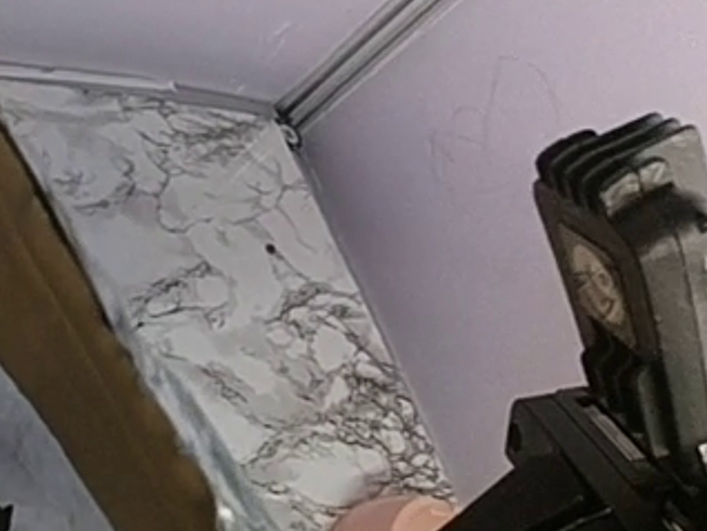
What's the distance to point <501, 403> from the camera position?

It's roughly 70.3 cm from the lens.

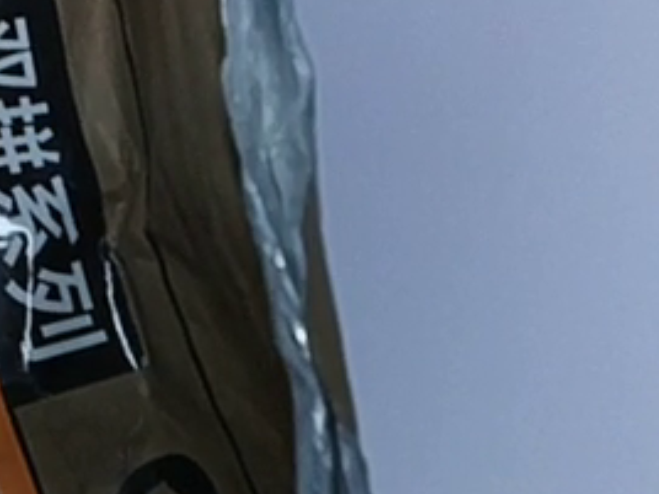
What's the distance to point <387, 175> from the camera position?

It's roughly 32.6 cm from the lens.

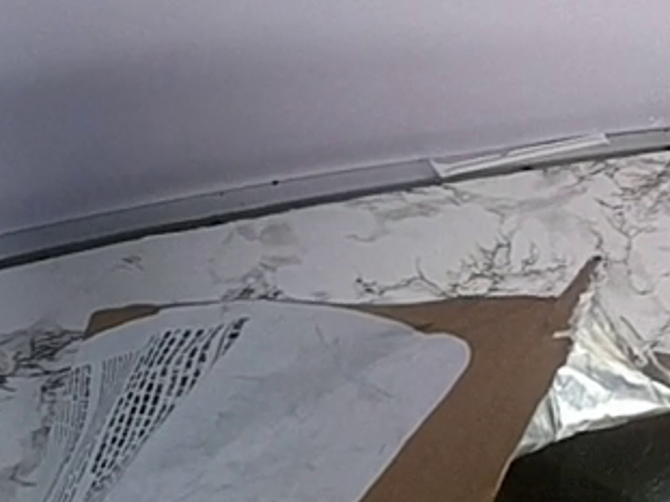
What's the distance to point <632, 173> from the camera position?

It's roughly 70.7 cm from the lens.

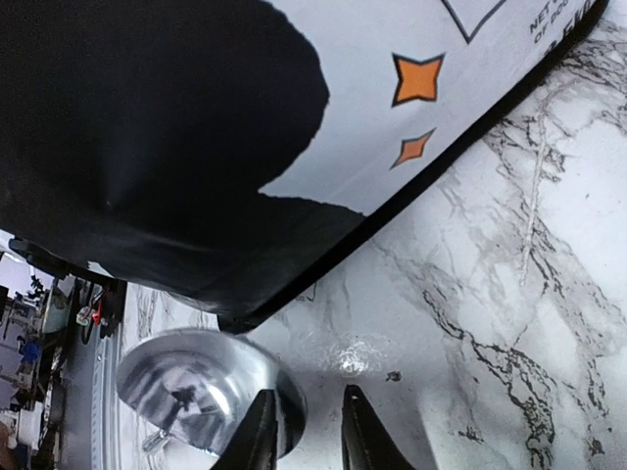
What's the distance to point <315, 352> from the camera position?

It's roughly 12.8 cm from the lens.

